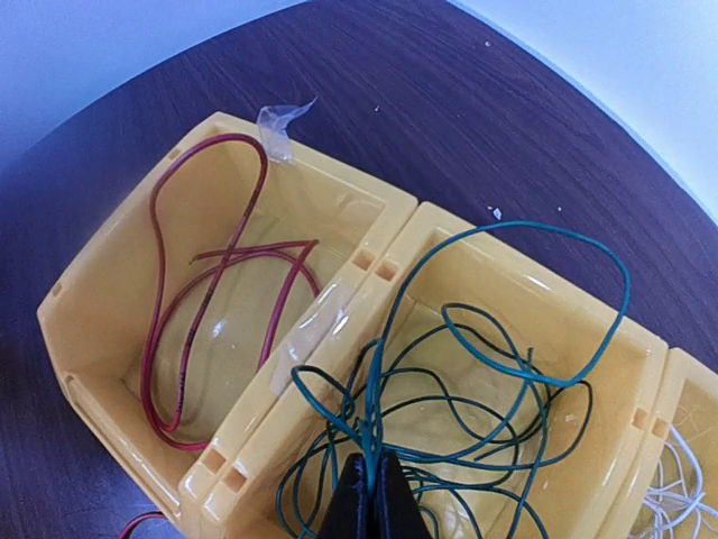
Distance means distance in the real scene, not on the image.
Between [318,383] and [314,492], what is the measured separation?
8.6cm

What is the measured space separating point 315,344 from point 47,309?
0.440 feet

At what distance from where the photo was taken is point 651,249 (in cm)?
22.0

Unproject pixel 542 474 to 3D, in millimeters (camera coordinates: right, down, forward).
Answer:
(85, 99, 150)

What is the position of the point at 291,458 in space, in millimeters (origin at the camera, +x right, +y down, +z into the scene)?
(-27, 72, 129)

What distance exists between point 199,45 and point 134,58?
10.1cm

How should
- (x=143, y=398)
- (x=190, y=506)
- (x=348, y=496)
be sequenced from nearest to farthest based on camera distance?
1. (x=348, y=496)
2. (x=190, y=506)
3. (x=143, y=398)

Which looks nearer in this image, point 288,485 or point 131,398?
point 288,485

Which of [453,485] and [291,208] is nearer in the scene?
[453,485]

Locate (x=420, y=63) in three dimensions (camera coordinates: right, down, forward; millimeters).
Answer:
(51, -187, 313)

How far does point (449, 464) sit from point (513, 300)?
9.0cm

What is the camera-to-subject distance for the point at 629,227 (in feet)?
0.75

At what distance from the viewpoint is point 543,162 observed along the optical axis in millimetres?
256

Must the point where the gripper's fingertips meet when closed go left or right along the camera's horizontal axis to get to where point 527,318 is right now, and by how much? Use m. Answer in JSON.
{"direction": "right", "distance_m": 0.066}

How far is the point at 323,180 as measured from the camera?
0.531 ft

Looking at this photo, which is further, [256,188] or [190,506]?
[256,188]

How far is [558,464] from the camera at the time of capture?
0.14 metres

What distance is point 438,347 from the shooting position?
198 mm

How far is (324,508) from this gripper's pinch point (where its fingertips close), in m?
0.10

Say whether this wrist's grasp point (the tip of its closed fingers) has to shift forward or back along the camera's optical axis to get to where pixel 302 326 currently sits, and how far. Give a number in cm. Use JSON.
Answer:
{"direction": "forward", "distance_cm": 3.6}

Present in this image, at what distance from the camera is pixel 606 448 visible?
10.8cm

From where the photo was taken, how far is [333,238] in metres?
0.20

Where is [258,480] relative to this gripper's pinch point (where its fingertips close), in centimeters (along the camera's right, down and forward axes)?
(-3.6, 1.5, 1.6)

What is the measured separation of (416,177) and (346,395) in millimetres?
167

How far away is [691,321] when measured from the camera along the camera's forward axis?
0.19 m

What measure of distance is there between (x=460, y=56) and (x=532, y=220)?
0.19 m

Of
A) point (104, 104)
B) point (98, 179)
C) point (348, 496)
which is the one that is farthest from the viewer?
point (104, 104)
